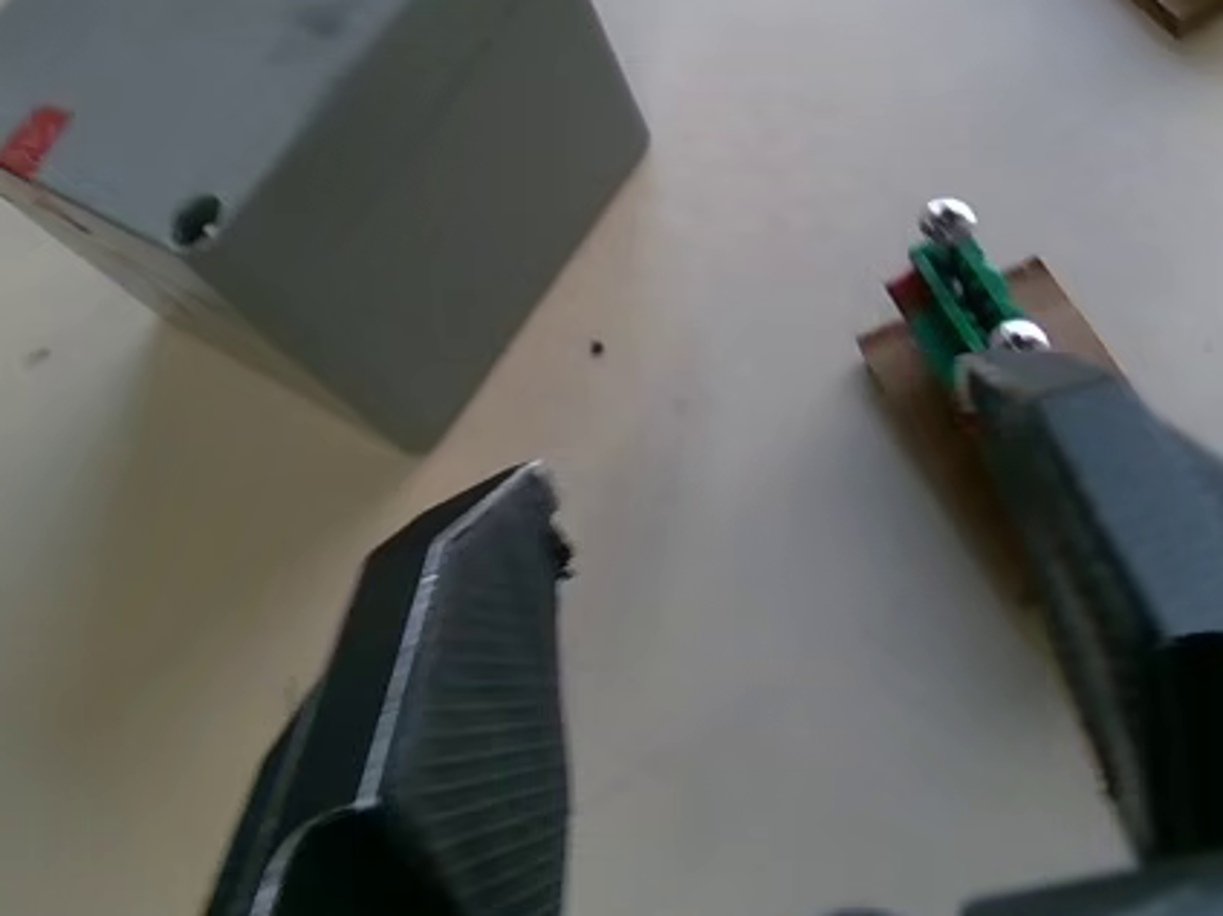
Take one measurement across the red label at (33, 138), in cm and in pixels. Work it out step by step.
Real span ≈ 1.2 cm
Endpoints: (9, 172), (57, 107)
Apparent span = √((57 - 9)² + (172 - 107)²) = 81 px
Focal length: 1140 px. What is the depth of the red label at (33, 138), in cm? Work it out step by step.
Depth = focal length · real span / apparent span = 1140 · 1.2 / 81 = 16.9 cm
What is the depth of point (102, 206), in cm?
14.6
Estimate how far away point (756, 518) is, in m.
0.159
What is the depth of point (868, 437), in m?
0.161
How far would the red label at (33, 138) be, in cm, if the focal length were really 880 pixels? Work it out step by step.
Depth = focal length · real span / apparent span = 880 · 1.2 / 81 = 13.0 cm
